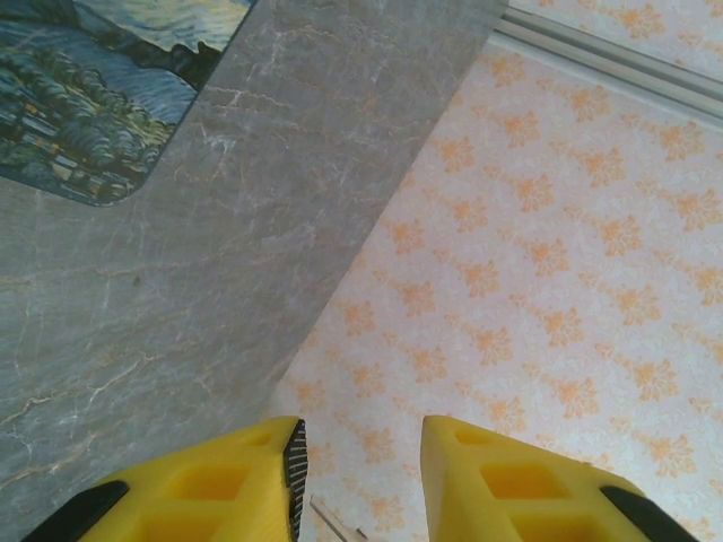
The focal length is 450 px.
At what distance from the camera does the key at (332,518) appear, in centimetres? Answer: Depth: 62.9 centimetres.
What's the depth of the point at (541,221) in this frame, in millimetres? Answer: The camera is 613 millimetres from the point at (541,221).
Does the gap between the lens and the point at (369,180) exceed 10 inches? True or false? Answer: True
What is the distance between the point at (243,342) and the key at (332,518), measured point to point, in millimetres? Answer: About 336 millimetres, straight-line.
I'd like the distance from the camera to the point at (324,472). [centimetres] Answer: I'd say 65.2 centimetres.
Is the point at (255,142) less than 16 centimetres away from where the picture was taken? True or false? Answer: False
